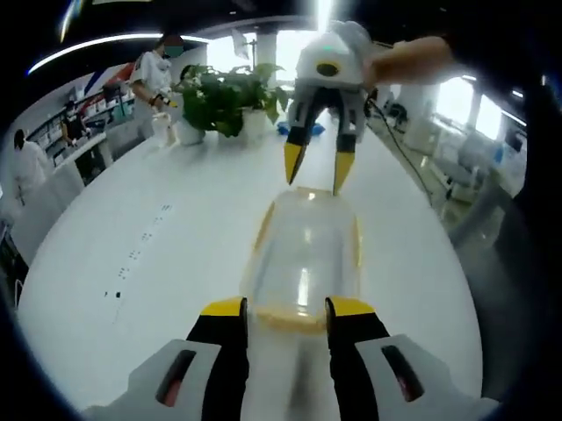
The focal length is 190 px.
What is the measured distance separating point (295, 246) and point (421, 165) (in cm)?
318.2

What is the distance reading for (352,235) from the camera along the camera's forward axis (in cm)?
29.1

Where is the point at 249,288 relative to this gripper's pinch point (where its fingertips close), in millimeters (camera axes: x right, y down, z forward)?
(-44, 48, 96)

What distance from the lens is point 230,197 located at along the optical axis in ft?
1.18

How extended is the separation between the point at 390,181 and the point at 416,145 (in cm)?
355.1

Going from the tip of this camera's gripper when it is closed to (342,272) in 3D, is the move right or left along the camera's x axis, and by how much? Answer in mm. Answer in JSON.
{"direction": "right", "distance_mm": 79}

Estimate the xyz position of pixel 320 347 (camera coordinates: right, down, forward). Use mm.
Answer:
(38, 152, 163)

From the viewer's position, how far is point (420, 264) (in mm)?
241

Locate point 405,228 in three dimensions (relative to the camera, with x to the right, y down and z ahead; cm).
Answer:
(22.7, 3.4, 30.3)

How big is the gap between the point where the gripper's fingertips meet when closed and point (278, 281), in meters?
0.11

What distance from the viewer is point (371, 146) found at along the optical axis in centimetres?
62.1

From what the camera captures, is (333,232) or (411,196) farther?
(411,196)

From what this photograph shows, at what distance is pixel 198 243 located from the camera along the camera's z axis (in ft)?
0.89

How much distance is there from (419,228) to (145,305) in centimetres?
48.9

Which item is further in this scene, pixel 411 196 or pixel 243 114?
pixel 243 114

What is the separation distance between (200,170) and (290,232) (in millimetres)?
314

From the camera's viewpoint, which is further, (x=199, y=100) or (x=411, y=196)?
(x=199, y=100)

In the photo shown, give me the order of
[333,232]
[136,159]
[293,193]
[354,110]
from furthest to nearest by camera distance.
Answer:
1. [136,159]
2. [293,193]
3. [333,232]
4. [354,110]

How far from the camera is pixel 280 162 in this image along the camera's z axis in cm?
48.2

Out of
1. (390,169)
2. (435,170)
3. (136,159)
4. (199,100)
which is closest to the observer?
(199,100)

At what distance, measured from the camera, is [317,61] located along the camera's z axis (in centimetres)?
13.9

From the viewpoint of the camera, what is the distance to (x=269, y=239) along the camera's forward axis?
28.3cm

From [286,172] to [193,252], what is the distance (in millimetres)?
185

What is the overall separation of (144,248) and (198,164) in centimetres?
30.1

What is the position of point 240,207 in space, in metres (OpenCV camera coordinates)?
(-0.086, -0.006, 0.340)

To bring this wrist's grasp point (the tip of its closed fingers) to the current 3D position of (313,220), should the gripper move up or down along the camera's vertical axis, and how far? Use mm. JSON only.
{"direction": "up", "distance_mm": 34}

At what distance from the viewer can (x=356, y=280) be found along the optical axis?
23.0 cm
